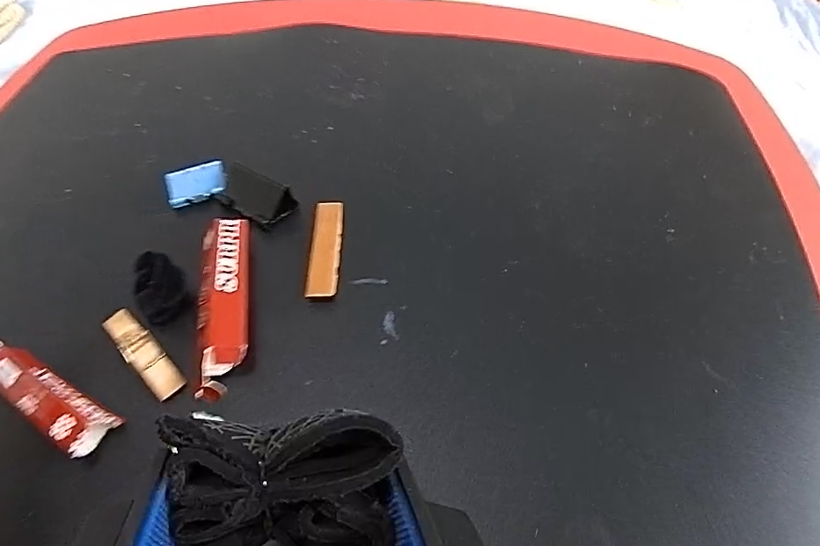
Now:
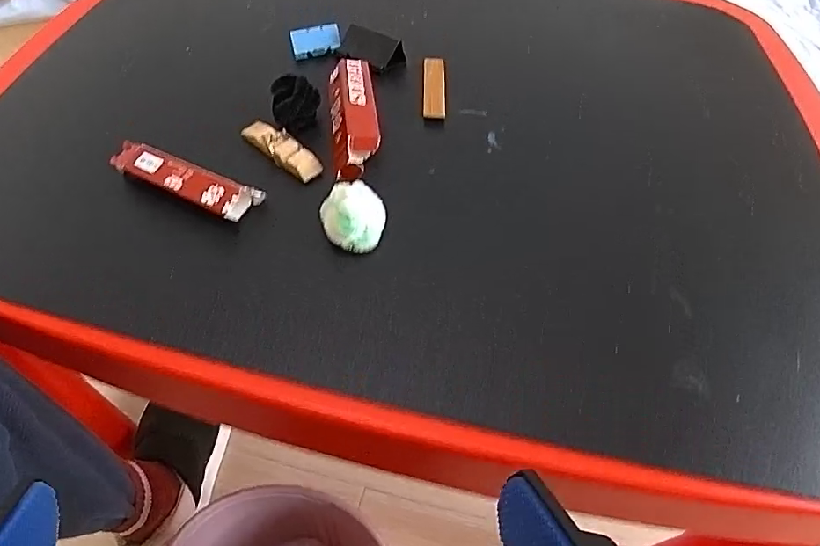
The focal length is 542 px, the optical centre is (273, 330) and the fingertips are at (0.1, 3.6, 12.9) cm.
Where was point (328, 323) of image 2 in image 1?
out of view
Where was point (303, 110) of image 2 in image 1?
[165, 301]
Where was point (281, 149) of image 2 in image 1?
[140, 355]
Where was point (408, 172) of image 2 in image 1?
[283, 380]
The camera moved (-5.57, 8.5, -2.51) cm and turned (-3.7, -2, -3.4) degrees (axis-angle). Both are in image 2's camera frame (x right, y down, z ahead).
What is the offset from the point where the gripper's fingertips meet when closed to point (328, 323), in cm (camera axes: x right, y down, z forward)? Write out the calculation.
Match in image 1: out of view, so can't triangulate
Depth by eye ~ 21.4 cm
Right of the camera = (x - centre x) * depth / focal length = (328 - 273) * 21.4 / 542 = 2.2 cm
Down from the camera = (y - centre y) * depth / focal length = (323 - 330) * 21.4 / 542 = -0.3 cm
From the fingertips = (right, down, depth) - fingertips = (2.2, -0.3, 21.4) - (0.1, 3.6, 12.9) = (2.1, -3.9, 8.5) cm
Between the fingers? no
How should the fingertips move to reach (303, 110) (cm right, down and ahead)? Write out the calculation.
Match in image 1: (165, 301)
Lens distortion: too large to triangulate
Depth by eye ~ 27.3 cm
Right of the camera ~ 1.6 cm
Down from the camera ~ -11.8 cm
From the fingertips = (right, down, depth) - fingertips = (1.6, -11.8, 27.3) - (0.1, 3.6, 12.9) = (1.5, -15.4, 14.4) cm
Between the fingers? no
